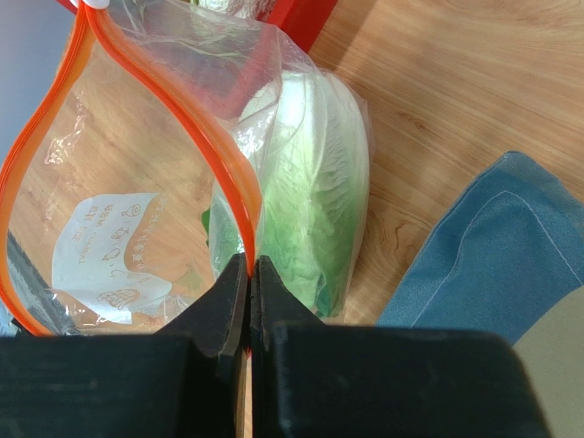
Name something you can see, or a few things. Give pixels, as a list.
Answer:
- zipper [2,196]
- pale cabbage [322,182]

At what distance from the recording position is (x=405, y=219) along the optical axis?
0.318 m

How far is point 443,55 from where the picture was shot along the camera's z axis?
30.3cm

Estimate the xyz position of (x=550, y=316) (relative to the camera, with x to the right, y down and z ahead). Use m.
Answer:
(0.125, 0.048, 0.205)

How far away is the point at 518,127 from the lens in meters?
0.283

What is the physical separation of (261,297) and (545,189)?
17.2 centimetres

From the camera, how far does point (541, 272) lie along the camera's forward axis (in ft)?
0.688

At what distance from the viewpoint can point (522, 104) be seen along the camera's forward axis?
0.924ft

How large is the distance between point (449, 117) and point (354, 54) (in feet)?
0.310

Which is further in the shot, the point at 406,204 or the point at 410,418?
the point at 406,204

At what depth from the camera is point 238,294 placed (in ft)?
0.330

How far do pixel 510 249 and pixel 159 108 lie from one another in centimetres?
37.3

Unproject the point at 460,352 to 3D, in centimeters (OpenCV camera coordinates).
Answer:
(1.4, 1.1, 3.5)

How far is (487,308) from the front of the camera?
0.646ft

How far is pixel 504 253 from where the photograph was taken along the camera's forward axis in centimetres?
21.0

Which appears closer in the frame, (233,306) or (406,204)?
(233,306)

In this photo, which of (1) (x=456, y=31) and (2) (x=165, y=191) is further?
(2) (x=165, y=191)

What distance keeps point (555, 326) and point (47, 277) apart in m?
0.602
